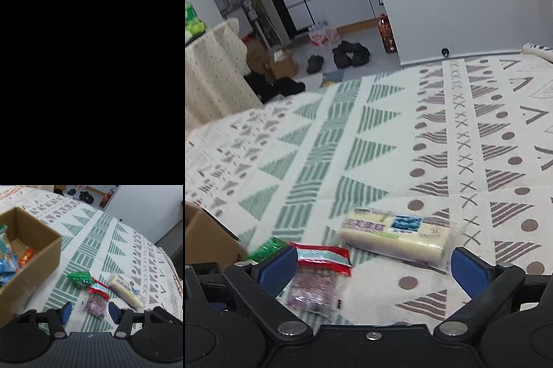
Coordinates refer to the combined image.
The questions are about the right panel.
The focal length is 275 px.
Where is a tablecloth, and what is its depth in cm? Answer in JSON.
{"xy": [550, 147], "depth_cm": 27.9}
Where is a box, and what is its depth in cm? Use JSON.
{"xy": [208, 239], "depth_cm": 25.4}
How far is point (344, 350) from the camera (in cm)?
5.0
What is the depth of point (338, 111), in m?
0.493
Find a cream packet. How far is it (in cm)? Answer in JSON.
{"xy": [396, 235], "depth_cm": 24.8}
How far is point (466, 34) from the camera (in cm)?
121.4
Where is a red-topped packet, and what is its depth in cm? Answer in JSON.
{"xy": [322, 261], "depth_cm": 25.7}
